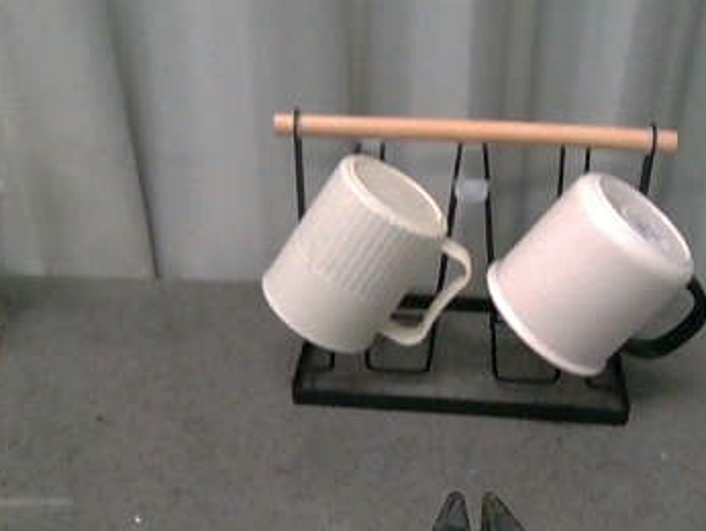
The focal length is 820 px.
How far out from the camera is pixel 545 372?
1.833ft

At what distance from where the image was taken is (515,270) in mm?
476

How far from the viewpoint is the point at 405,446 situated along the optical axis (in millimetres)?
502

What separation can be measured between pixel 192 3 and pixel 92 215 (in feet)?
0.632

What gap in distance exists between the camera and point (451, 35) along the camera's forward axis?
58.6cm

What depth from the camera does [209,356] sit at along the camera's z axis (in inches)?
23.42

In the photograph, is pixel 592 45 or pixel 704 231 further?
pixel 704 231

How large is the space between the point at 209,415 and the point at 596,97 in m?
0.363

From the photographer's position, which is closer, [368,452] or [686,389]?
[368,452]

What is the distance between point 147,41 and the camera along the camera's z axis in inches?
24.22

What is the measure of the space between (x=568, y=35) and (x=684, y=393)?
0.274 m

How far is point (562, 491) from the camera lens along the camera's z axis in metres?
0.464

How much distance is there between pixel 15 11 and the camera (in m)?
0.577

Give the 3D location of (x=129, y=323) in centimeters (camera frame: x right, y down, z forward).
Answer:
(-17.3, 4.6, 63.7)

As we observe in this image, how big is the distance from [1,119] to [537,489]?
0.479 m

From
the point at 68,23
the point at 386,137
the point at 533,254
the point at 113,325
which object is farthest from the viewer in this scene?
the point at 113,325

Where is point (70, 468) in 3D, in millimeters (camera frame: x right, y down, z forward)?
(-173, 125, 494)

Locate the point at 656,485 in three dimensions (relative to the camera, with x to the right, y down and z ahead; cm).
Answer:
(18.0, 13.0, 46.7)

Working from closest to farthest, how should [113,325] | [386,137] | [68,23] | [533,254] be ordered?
[533,254], [386,137], [68,23], [113,325]

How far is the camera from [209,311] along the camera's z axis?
0.650 meters

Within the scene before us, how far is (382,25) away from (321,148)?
127mm

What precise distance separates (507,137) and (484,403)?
0.554ft

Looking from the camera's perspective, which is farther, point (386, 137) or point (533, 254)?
point (386, 137)
